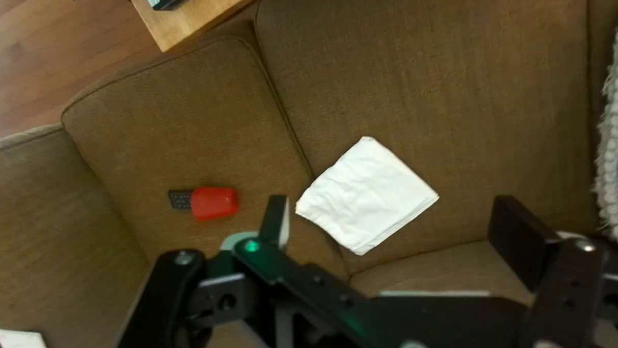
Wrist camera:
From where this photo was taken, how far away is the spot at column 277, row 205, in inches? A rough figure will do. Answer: 6 inches
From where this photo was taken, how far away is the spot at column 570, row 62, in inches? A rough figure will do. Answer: 22 inches
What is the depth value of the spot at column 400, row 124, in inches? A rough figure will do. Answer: 27 inches
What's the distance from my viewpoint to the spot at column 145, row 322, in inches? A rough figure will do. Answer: 3 inches
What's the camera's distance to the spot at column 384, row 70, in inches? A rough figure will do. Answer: 26 inches
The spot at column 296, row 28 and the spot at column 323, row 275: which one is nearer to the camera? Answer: the spot at column 323, row 275
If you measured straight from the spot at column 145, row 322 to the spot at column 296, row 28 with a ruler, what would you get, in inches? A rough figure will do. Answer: 26 inches
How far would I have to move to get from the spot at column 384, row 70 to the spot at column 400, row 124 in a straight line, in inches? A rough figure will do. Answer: 4 inches
